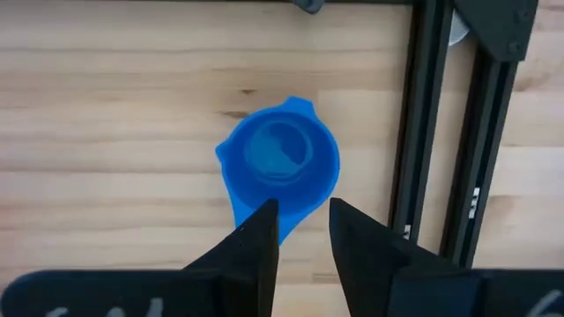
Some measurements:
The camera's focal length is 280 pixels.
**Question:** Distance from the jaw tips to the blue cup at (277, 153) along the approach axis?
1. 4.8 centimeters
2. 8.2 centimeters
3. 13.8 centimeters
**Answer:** 3. 13.8 centimeters

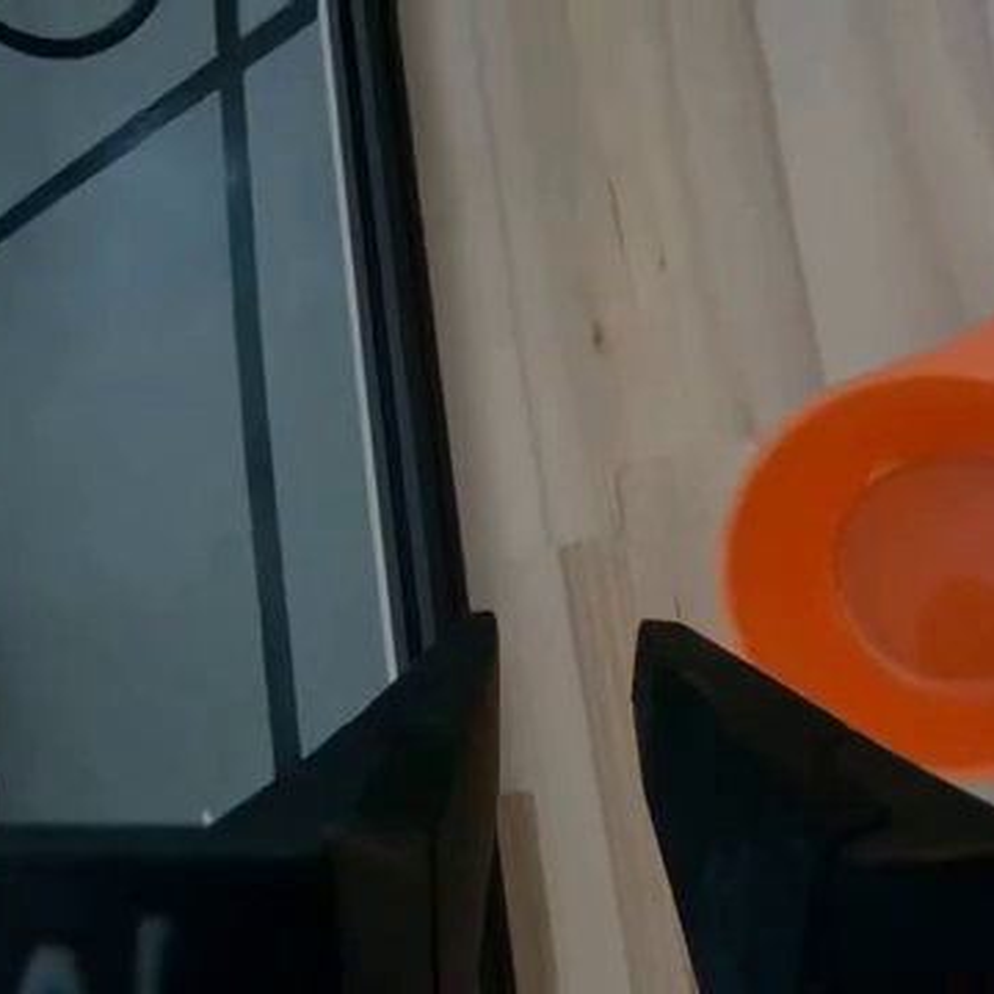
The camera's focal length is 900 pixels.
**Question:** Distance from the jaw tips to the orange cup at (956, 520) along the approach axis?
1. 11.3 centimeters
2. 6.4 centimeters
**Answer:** 1. 11.3 centimeters

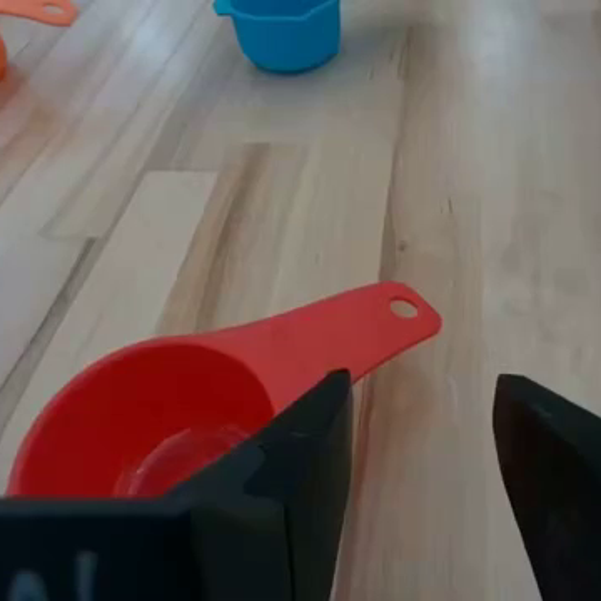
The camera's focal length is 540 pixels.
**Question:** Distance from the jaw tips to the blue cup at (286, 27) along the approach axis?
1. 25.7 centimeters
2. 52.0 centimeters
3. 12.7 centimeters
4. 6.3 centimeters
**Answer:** 1. 25.7 centimeters

